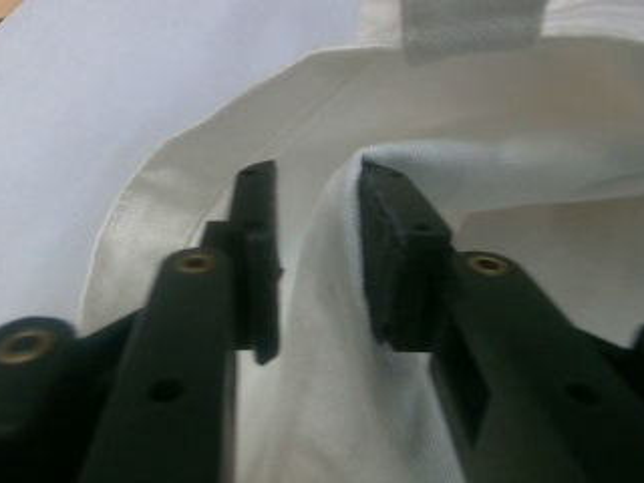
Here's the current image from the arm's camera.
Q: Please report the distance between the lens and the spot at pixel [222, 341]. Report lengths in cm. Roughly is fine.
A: roughly 6 cm
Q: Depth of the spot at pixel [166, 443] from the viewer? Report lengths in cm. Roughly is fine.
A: roughly 5 cm
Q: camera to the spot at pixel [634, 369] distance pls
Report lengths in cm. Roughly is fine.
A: roughly 7 cm
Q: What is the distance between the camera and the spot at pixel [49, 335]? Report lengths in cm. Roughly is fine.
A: roughly 6 cm
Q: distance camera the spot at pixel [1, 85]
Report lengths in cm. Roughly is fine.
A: roughly 21 cm
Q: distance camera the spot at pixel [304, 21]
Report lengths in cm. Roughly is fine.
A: roughly 24 cm
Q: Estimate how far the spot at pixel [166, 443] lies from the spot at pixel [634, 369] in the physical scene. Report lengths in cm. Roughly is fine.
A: roughly 6 cm
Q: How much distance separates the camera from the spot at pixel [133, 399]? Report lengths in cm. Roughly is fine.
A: roughly 5 cm
